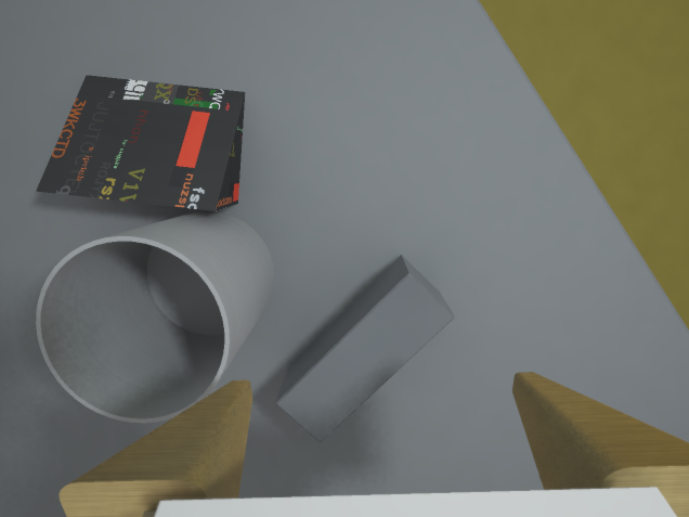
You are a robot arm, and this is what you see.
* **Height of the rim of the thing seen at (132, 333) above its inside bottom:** 0.087 m
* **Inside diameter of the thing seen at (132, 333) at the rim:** 0.066 m
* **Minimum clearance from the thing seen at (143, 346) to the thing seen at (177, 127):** 0.005 m
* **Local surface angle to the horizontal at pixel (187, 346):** 90 deg
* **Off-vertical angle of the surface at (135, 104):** 54 deg
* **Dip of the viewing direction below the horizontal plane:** 79 deg
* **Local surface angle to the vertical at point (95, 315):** 0 deg
